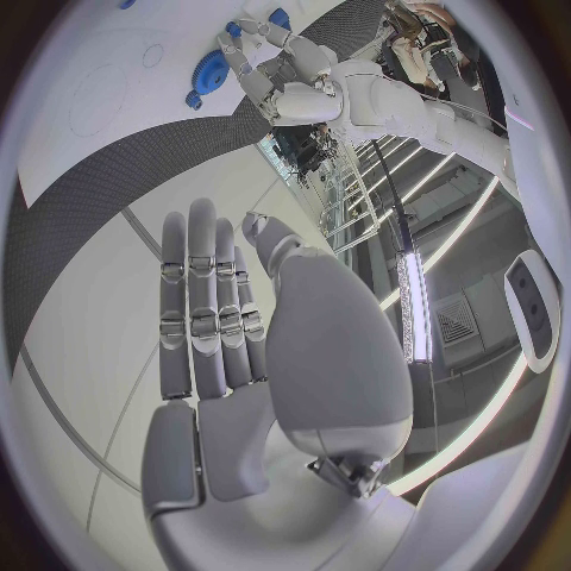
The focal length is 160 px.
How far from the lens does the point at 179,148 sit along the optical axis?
23.0 centimetres

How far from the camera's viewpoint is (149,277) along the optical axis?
0.786m

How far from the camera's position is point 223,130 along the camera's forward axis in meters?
0.316

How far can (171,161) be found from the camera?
0.243 m

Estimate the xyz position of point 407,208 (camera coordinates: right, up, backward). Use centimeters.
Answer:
(229.5, 109.9, -221.7)

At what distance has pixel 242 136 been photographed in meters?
0.440

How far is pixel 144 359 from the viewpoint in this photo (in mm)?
747

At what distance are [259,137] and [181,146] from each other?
18.22 inches

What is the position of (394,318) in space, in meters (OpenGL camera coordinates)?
(1.442, -0.341, -1.702)

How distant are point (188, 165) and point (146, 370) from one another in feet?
3.374

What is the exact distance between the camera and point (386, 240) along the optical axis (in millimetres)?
2188

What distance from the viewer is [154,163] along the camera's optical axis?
7.80 inches

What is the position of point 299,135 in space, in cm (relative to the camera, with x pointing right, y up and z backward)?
(19.1, 121.9, -134.5)

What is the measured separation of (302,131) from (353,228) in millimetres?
1839

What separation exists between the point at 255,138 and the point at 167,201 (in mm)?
668

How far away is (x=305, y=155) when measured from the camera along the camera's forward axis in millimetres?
1511

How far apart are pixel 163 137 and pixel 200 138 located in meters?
0.118

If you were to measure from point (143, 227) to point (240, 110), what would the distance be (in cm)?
84.2
